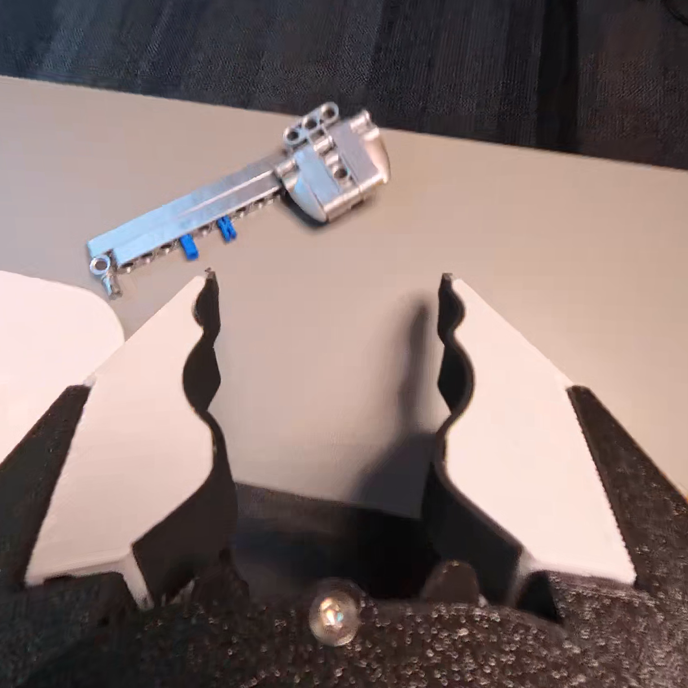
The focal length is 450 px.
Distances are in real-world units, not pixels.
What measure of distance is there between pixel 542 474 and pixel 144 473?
0.210 feet

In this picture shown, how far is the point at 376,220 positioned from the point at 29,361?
0.139 meters

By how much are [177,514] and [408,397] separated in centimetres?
10.5

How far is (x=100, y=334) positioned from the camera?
16.5cm

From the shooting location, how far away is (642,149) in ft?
3.111

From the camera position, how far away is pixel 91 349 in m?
0.163

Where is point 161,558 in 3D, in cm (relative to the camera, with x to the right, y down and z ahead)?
(-2.6, 3.0, 6.5)

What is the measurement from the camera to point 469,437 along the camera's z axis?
8.1 cm

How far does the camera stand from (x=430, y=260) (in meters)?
0.174

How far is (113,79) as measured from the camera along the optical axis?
1.004m

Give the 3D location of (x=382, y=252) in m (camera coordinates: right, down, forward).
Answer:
(0.015, -0.036, 0.175)

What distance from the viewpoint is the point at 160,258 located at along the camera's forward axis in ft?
0.579

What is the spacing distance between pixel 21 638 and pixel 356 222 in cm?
15.6

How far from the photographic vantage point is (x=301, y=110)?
3.208 feet

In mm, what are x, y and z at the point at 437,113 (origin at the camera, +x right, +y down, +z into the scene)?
(203, -508, 975)

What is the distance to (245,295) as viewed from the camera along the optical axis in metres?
0.172
